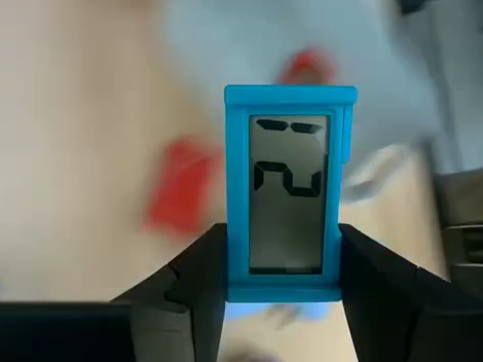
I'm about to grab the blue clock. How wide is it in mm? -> 32 mm
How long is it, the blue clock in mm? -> 63 mm
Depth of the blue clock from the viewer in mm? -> 94 mm
